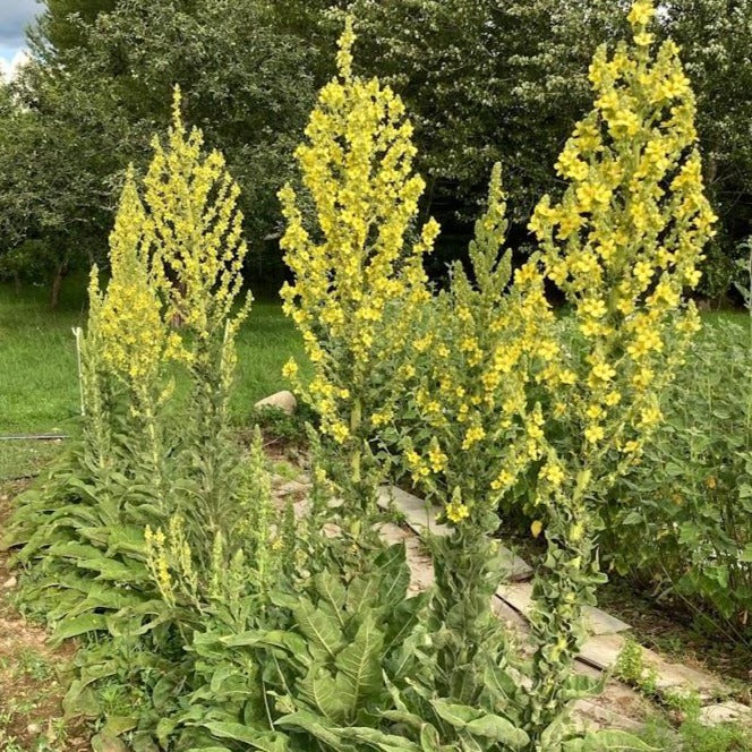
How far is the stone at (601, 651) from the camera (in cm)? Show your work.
Edges: (618, 633), (600, 670)
Actual size ≈ 18.9 cm
Size in the image = √((618 − 600)² + (670 − 633)²) = 41 px
Focal length ≈ 790 px
Distance from the camera = focal length × actual size ÷ size in the image = 790 × 18.9 ÷ 41 = 364.2 cm
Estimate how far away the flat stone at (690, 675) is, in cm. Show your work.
Edges: (642, 656), (730, 692)
Actual size ≈ 41.5 cm
Size in the image = √((730 − 642)² + (692 − 656)²) = 95 px
Distance from the camera = focal length × actual size ÷ size in the image = 790 × 41.5 ÷ 95 = 345.1 cm
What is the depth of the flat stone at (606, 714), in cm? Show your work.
Edges: (574, 704), (638, 728)
Actual size ≈ 27.3 cm
Size in the image = √((638 − 574)² + (728 − 704)²) = 68 px
Distance from the camera = focal length × actual size ÷ size in the image = 790 × 27.3 ÷ 68 = 317.2 cm
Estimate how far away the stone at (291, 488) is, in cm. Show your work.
Edges: (275, 491), (310, 485)
Actual size ≈ 27.4 cm
Size in the image = √((310 − 275)² + (491 − 485)²) = 36 px
Distance from the camera = focal length × actual size ÷ size in the image = 790 × 27.4 ÷ 36 = 601.3 cm
